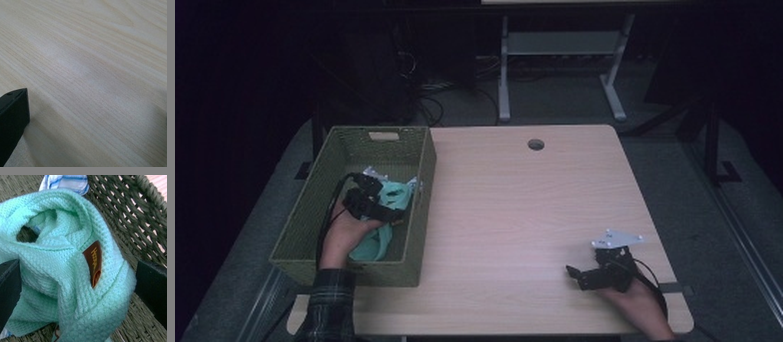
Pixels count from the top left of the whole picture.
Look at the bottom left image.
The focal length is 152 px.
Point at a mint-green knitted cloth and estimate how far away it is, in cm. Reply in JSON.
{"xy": [63, 279], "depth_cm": 8.3}
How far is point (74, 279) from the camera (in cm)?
8.2
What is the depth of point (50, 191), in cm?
12.1
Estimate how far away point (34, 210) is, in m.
0.13
